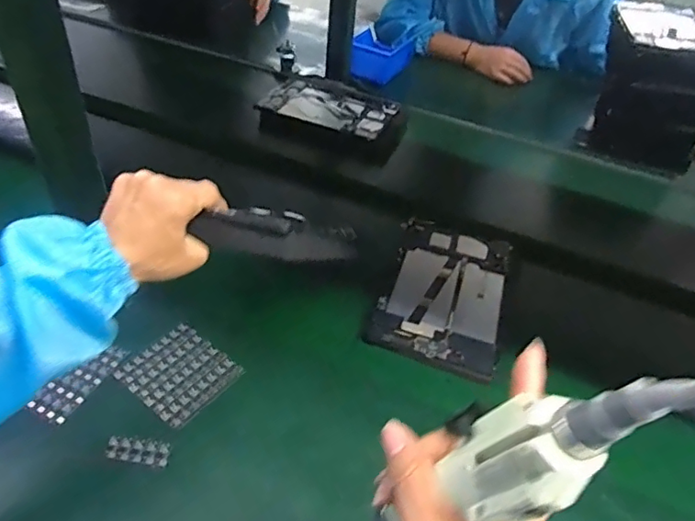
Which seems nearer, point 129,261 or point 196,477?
point 129,261

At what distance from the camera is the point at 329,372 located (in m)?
0.595

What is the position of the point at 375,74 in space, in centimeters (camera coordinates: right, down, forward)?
(5.6, -38.3, 110.9)

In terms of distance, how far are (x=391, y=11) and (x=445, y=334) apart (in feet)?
2.998

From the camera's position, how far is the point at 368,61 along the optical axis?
1.104m

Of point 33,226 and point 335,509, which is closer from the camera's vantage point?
point 33,226

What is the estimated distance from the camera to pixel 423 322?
0.637 m

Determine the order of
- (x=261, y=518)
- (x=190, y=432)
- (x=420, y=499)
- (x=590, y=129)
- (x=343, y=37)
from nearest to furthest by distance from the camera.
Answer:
(x=420, y=499), (x=261, y=518), (x=190, y=432), (x=343, y=37), (x=590, y=129)

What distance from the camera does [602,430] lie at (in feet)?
0.624

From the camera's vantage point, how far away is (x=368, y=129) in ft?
3.120

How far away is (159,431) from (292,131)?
60.2cm

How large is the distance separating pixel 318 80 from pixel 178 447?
0.811 m

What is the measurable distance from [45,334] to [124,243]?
0.278ft

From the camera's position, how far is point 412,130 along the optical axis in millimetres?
1009

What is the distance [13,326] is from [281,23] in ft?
3.978

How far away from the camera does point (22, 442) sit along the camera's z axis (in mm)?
487

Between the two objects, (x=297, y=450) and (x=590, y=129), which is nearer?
(x=297, y=450)

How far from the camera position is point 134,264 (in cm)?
40.8

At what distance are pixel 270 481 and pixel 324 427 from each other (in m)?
0.082

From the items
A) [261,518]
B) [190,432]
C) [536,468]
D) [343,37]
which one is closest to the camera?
[536,468]

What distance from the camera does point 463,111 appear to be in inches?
45.87

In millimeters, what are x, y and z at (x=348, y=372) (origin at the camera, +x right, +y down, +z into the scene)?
(1, 125, 599)

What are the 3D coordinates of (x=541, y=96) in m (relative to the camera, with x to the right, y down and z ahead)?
(0.430, -0.363, 1.208)
